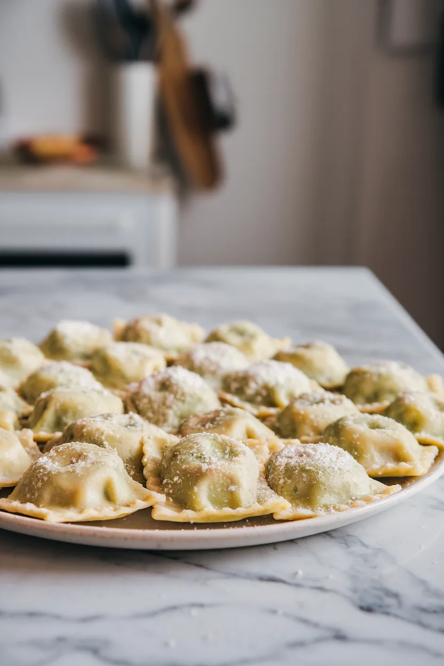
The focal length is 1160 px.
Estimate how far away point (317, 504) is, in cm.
48.3
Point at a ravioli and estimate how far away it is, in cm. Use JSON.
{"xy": [212, 482], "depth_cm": 48.4}
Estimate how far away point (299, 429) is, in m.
0.532
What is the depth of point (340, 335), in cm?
69.3
